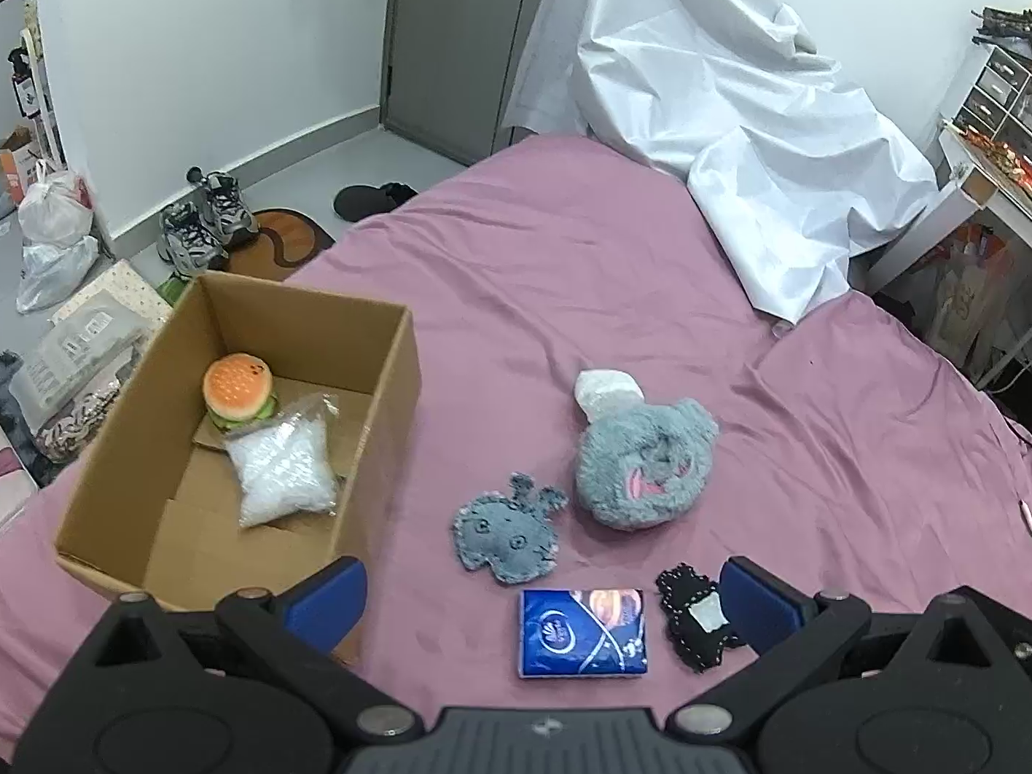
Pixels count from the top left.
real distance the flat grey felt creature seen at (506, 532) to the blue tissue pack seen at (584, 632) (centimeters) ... 7.4
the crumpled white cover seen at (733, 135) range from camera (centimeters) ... 62.0
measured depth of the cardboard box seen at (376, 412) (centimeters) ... 25.8
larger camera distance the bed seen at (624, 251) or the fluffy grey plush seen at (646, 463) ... bed
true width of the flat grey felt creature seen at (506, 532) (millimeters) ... 63
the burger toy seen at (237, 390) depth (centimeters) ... 31.0
